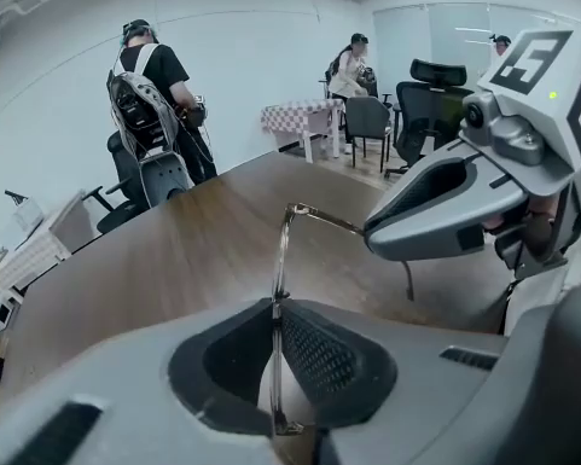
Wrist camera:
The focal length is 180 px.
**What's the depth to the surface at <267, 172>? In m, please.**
0.571 metres or so.

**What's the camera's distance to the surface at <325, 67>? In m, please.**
2.295 metres from the camera.

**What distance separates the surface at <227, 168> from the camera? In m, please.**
About 2.305 metres.

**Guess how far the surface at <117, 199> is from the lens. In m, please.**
Around 1.587 metres.

